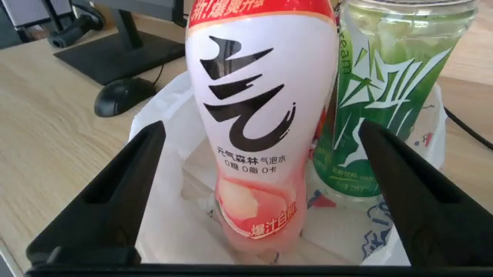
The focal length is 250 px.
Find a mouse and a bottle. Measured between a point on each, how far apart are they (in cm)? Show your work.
Mouse: at (125, 91), depth ≈ 34.7 cm
Bottle: at (260, 45), depth ≈ 7.6 cm
Gap across the image ≈ 17.7 cm
Depth gap = 34.7 - 7.6 = 27.1 cm
Straight-line distance = √(gap across the image² + depth gap²) = √(17.7² + 27.1²) = 32.4 cm
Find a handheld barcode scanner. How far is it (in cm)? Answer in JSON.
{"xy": [82, 246], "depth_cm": 6.0}
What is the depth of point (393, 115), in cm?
16.1
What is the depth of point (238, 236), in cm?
15.9
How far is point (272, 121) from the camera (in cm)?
9.6
